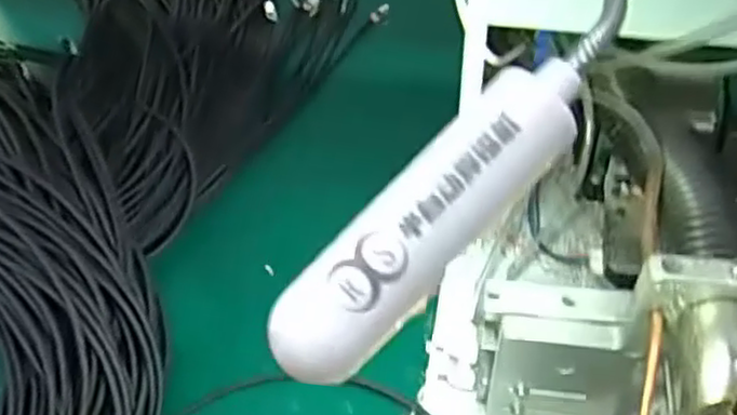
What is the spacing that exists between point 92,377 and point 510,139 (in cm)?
29.0

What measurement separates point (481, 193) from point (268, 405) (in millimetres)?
296

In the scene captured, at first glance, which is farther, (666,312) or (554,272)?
(554,272)

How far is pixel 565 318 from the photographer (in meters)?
0.347

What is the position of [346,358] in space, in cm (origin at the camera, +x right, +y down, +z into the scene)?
(-0.5, 3.2, 16.3)

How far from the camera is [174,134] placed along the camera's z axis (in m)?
0.535

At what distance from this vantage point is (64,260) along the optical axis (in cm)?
40.1

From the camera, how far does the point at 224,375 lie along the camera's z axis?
17.17 inches

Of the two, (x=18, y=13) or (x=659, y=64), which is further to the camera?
(x=18, y=13)

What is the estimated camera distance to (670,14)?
36.3 centimetres

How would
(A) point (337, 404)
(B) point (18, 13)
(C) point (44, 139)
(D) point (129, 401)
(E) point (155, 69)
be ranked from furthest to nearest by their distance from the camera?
(B) point (18, 13), (E) point (155, 69), (C) point (44, 139), (A) point (337, 404), (D) point (129, 401)

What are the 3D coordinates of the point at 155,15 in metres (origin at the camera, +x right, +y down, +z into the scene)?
(-0.181, -0.162, 0.648)

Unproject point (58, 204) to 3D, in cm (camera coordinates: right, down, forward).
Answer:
(-17.6, -0.2, 43.6)

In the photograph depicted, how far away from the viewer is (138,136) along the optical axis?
535mm

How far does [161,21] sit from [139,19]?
0.020 meters

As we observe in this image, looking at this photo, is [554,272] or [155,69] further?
[155,69]

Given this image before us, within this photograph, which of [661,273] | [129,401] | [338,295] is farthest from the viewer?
[129,401]

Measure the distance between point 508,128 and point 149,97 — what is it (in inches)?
17.31

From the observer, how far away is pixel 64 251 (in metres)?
0.406

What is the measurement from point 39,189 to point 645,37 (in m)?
0.335

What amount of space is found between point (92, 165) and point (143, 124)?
0.250 ft

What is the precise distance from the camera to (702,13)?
352 millimetres

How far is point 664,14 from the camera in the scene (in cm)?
36.5
